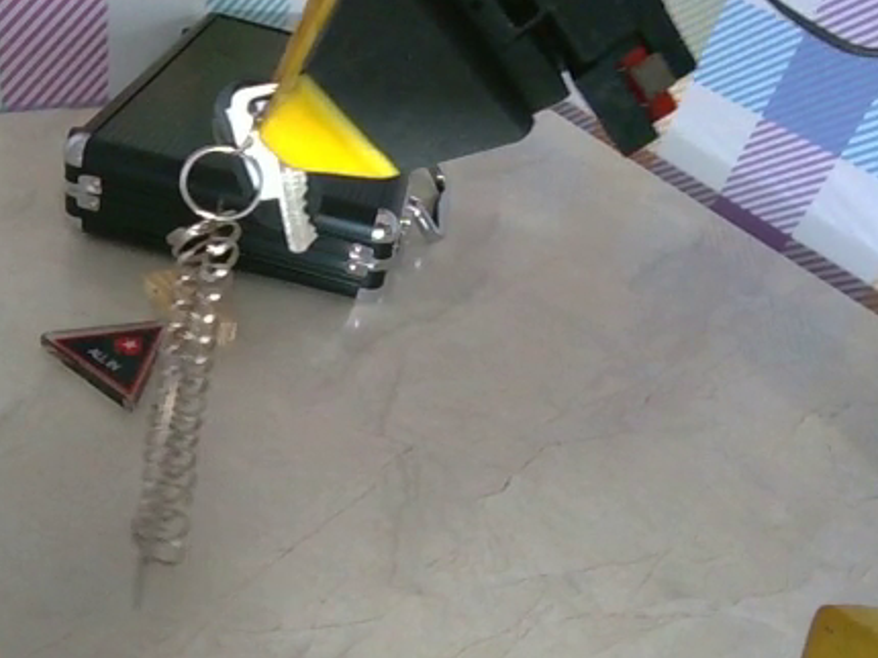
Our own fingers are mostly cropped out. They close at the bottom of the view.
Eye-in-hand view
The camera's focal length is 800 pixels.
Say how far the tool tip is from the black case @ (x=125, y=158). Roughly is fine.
About 439 mm.

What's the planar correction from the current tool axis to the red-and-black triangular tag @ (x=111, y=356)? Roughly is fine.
It's 146 mm left and 116 mm down.

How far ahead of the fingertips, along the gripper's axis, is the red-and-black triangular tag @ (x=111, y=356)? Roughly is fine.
About 311 mm, forward only.

